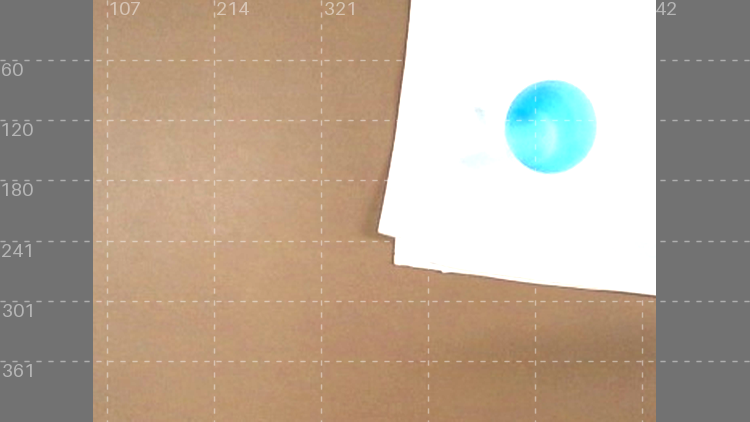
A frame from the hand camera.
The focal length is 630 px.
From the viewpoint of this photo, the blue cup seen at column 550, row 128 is 19.6 inches away.
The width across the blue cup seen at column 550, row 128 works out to 2.8 inches.
